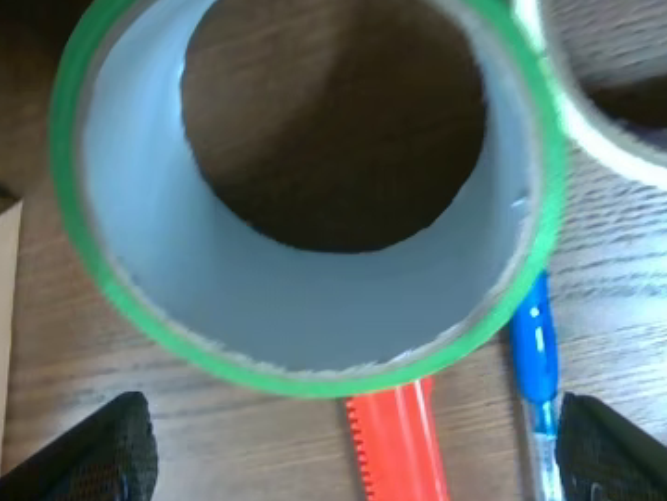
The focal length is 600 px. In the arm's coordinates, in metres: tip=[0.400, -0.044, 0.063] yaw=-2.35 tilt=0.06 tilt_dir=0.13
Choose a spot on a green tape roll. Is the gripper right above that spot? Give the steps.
Green tape roll: at (304, 323)
Going straight down, the gripper lands at: (373, 231)
Offset right in the image ≈ -0.014 m
Offset up in the image ≈ -0.007 m
Image right, in the arm's axes = (cos(yaw), sin(yaw)) = (cos(-2.35), sin(-2.35)) = (-0.703, -0.711)
Image up, in the arm's axes = (-sin(yaw), cos(yaw)) = (0.711, -0.703)
Move = offset right × image right + offset up × image up = -0.014 × (-0.703, -0.711) + (-0.007) × (0.711, -0.703) = (0.005, 0.015) m
Target = tip + move = (0.400, -0.044) + (0.005, 0.015) = (0.405, -0.029) m
Distance to move = √(0.005² + 0.015²) = 0.016 m
Lined up (within 0.02 m)? 0.016 < 0.02, so yes
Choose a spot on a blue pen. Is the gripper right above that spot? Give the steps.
Blue pen: at (532, 327)
Going straight down, the gripper lands at: (373, 231)
Offset right in the image ≈ 0.042 m
Offset up in the image ≈ -0.023 m
Image right, in the arm's axes = (cos(yaw), sin(yaw)) = (cos(-2.35), sin(-2.35)) = (-0.703, -0.711)
Image up, in the arm's axes = (-sin(yaw), cos(yaw)) = (0.711, -0.703)
Move = offset right × image right + offset up × image up = 0.042 × (-0.703, -0.711) + (-0.023) × (0.711, -0.703) = (-0.046, -0.014) m
Target = tip + move = (0.400, -0.044) + (-0.046, -0.014) = (0.354, -0.058) m
Distance to move = √((-0.046)² + (-0.014)²) = 0.048 m
Lined up (within 0.02 m)? 0.048 ≥ 0.02, so no
